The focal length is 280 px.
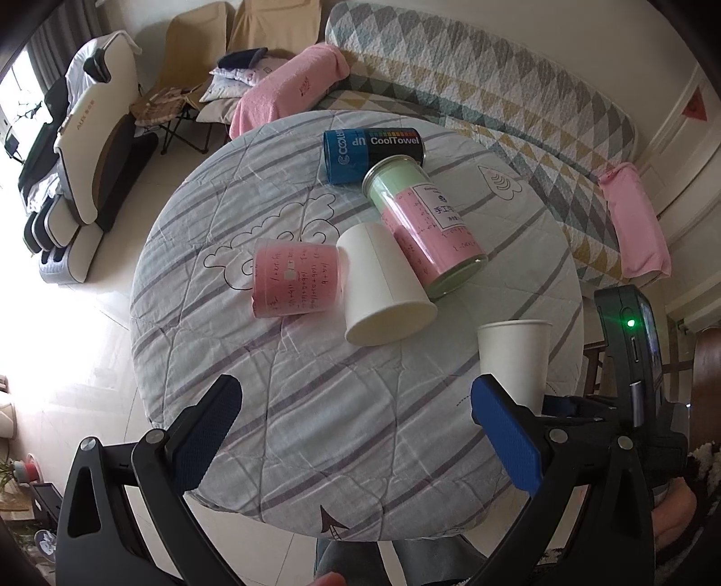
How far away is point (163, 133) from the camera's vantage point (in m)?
1.420

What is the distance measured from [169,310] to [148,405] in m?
0.102

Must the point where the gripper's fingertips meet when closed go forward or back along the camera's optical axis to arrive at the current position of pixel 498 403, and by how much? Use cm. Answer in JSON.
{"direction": "back", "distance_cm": 4.5}

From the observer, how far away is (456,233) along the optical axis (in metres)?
0.218

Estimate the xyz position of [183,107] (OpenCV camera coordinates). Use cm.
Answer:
(-88.7, -98.2, 98.3)

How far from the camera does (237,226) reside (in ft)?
0.936

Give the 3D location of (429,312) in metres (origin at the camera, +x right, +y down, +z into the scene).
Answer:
(0.058, 0.012, 0.209)

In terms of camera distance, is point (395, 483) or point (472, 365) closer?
point (395, 483)

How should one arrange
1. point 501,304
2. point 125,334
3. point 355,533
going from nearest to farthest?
point 355,533
point 501,304
point 125,334

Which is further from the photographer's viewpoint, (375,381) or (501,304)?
(501,304)

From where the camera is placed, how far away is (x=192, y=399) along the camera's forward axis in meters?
0.213

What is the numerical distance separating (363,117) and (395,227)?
25.5 centimetres

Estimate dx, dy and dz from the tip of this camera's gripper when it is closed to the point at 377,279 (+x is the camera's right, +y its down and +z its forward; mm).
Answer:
(17, -47, 69)

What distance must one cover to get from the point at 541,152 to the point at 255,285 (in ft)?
4.489

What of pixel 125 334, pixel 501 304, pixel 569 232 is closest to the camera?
pixel 501 304

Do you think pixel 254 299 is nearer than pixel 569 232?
Yes

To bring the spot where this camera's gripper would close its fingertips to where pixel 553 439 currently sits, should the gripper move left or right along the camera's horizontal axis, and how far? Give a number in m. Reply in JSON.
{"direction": "right", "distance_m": 0.062}

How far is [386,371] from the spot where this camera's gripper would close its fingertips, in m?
0.113

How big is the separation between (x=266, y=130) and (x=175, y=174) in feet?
4.581

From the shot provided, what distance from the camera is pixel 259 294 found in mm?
201

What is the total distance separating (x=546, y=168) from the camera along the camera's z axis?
903 mm

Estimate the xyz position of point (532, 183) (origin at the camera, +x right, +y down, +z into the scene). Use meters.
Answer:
(0.687, -0.435, 0.844)

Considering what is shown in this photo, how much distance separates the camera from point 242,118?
71.3 centimetres

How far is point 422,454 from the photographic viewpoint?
0.207 m

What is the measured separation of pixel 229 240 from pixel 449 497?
1.109 ft

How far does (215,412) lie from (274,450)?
14.7cm

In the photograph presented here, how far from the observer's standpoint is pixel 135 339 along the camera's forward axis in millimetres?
232
